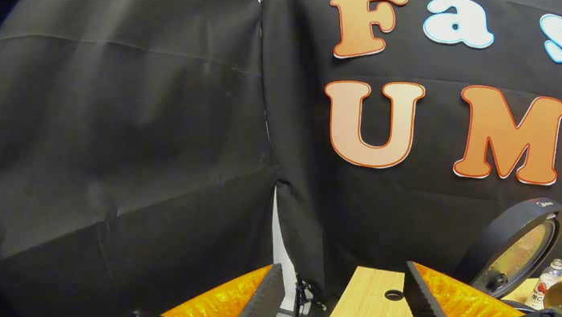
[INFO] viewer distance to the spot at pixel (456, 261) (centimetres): 64.7
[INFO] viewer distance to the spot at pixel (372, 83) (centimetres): 75.6
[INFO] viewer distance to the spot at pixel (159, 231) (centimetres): 53.6
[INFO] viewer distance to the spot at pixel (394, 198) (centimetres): 76.7
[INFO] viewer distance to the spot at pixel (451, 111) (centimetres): 61.6
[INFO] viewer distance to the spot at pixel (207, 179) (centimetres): 68.7
